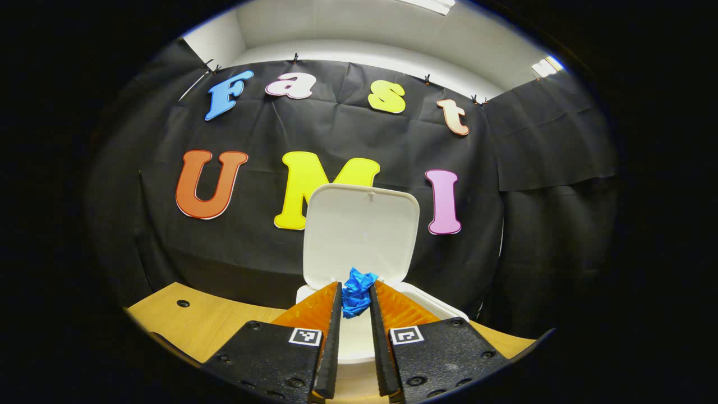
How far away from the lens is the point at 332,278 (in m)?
0.263

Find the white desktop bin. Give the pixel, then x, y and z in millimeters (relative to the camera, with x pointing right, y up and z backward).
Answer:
(435, 304), at (110, -161, -201)

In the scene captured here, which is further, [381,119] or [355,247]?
[381,119]

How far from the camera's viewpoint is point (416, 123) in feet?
2.278

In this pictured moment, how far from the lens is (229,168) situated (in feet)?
1.643

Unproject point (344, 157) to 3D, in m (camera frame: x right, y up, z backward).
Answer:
(-0.046, 0.195, -0.618)

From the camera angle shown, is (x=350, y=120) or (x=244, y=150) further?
(x=350, y=120)

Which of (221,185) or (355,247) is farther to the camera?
(221,185)

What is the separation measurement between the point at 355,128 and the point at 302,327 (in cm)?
70.1

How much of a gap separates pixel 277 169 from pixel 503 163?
0.957m

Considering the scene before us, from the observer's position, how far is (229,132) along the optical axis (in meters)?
0.503

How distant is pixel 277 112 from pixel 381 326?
2.466 ft

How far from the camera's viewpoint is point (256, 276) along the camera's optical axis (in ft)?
1.530

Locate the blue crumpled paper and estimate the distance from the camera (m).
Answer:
(355, 297), 0.123 m

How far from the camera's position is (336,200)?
0.847 ft

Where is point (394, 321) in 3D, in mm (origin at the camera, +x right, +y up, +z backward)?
(20, -73, -78)

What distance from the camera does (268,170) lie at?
545 mm

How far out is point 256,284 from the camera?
1.514 feet

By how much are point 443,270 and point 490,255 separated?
0.233 meters
